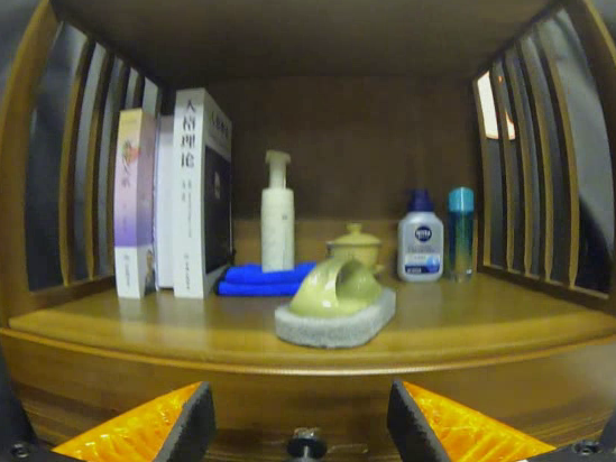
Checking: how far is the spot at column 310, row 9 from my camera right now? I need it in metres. 0.351 metres
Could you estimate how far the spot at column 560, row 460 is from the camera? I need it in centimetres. 5.9 centimetres
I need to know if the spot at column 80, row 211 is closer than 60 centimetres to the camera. yes
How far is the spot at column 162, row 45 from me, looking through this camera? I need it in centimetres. 40.8 centimetres
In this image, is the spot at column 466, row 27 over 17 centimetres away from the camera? yes
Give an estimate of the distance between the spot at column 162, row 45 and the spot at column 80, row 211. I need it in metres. 0.273 metres
